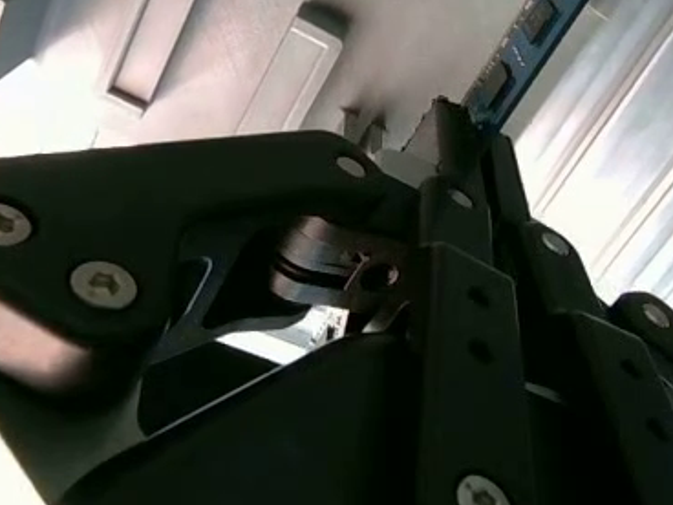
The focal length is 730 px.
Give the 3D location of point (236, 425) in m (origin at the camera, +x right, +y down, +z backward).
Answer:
(-0.009, 0.017, -0.072)

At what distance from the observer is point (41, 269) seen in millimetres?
77

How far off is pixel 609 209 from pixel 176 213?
22.7 cm

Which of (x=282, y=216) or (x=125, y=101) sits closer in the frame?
(x=282, y=216)

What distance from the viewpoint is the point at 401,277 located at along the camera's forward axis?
113mm

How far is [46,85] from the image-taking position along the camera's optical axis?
0.258 m

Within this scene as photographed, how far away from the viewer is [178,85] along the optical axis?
0.828 ft

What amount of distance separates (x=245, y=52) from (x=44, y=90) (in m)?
0.073

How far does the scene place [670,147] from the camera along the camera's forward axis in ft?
0.859

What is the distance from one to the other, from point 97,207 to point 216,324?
0.027 m

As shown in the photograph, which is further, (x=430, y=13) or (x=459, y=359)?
(x=430, y=13)

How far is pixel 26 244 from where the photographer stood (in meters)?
0.079

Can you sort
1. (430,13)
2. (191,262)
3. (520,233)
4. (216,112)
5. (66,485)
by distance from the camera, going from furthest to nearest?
(216,112), (430,13), (520,233), (191,262), (66,485)

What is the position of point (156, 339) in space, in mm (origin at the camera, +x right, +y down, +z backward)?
(-18, 9, -77)

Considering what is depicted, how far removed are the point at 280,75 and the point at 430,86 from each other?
52 millimetres

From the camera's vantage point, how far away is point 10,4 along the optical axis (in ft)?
0.680

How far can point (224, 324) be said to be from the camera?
0.108 metres

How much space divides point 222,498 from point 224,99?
0.206 metres

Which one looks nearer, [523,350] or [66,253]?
[66,253]

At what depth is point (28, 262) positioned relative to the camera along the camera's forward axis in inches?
3.03

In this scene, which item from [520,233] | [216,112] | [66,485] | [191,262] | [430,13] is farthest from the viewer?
[216,112]

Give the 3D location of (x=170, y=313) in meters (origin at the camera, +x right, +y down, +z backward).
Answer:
(-0.017, 0.006, -0.079)

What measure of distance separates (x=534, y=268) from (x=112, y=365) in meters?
0.069
